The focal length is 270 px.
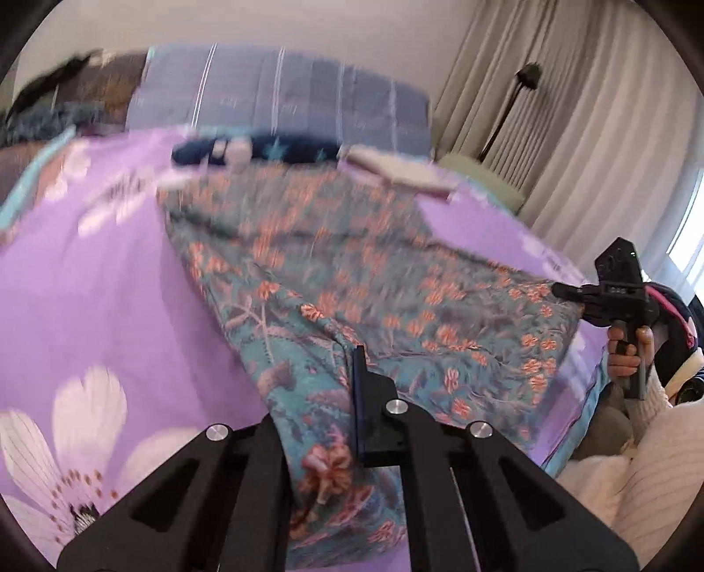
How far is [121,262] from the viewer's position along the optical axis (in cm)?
21.1

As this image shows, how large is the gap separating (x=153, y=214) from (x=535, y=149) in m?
1.55

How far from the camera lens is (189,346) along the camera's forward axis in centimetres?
17.9

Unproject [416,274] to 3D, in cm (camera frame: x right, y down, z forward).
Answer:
(7.8, -1.3, 30.5)

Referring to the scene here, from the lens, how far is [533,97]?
0.92 metres

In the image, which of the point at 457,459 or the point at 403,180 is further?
the point at 403,180

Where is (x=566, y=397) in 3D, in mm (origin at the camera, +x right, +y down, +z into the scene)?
(269, 138, 231)

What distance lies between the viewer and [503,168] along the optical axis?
121.4cm

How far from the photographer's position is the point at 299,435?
0.07 metres

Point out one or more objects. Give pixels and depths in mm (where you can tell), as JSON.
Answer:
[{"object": "floral cloth", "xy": [352, 264], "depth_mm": 282}, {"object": "purple bedsheet", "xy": [88, 286]}]

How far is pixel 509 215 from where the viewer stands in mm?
971

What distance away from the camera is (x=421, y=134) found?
4.133 feet

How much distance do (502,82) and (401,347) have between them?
5.779 ft

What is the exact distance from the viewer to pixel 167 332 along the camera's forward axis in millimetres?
180

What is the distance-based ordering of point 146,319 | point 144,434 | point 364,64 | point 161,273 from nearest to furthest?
point 144,434, point 146,319, point 161,273, point 364,64

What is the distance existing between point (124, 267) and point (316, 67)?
1.21 metres

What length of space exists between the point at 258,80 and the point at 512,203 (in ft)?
4.11

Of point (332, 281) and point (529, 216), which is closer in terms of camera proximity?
point (332, 281)
